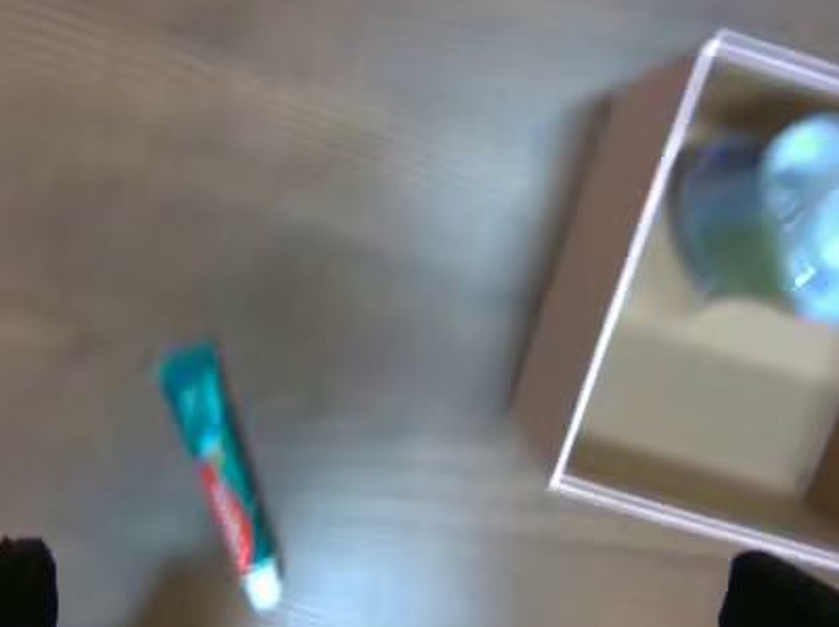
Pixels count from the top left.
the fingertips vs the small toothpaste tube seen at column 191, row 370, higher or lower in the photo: Lower.
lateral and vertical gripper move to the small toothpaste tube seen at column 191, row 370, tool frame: 11.1 centimeters left, 10.7 centimeters down.
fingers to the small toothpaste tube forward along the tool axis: 25.1 centimeters.
